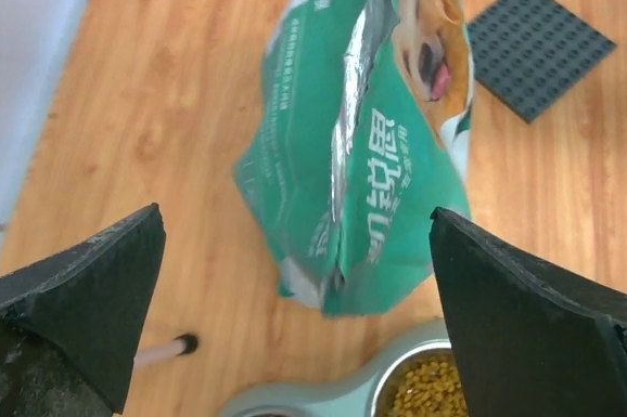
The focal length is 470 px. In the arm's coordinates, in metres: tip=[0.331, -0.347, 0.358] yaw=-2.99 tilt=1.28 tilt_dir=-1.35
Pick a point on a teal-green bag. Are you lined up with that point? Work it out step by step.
Teal-green bag: pixel (348, 170)
Spot straight below the gripper: (376, 304)
Gap right in the picture: about 0.018 m, after correcting for the viewing angle (in raw pixels, the point is left of the landing spot)
Gap up in the picture: about 0.011 m
Picture right, in the arm's axes = (cos(yaw), sin(yaw)) = (cos(-2.99), sin(-2.99)) = (-0.989, -0.151)
Picture up, in the arm's axes = (-sin(yaw), cos(yaw)) = (0.151, -0.989)
Move = gap right * picture right + gap up * picture up = 0.018 * (-0.989, -0.151) + 0.011 * (0.151, -0.989) = (-0.016, -0.014) m
New position = tip + move = (0.331, -0.347) + (-0.016, -0.014) = (0.315, -0.361) m
Distance to move = sqrt((-0.016)^2 + (-0.014)^2) = 0.021 m
Lined up (within 0.02 m)? 0.021 >= 0.02, so no
